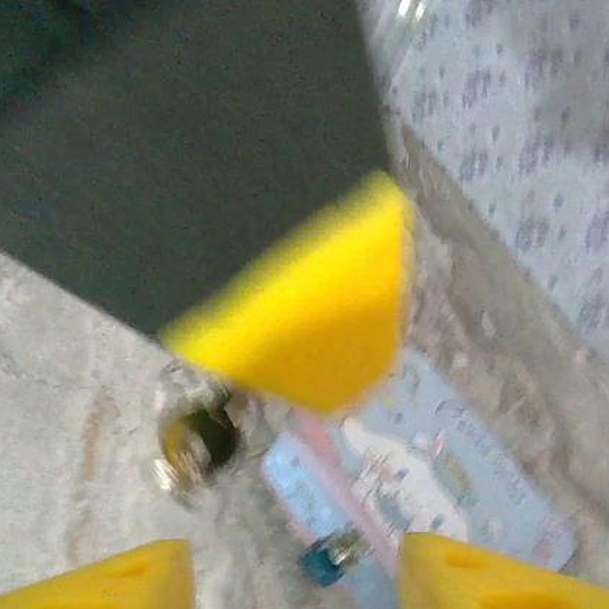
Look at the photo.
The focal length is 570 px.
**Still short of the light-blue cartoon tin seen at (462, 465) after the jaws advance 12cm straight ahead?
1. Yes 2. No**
1. Yes

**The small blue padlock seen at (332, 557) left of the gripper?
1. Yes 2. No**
2. No

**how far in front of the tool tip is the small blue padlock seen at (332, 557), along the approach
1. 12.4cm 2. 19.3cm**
2. 19.3cm

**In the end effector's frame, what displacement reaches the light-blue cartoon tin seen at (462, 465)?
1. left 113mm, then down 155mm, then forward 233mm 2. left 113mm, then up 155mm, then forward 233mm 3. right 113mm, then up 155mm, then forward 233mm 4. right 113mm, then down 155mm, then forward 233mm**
4. right 113mm, then down 155mm, then forward 233mm

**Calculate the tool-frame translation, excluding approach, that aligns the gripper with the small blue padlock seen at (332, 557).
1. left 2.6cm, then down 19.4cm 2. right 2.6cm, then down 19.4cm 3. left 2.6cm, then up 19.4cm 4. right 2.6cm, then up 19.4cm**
2. right 2.6cm, then down 19.4cm

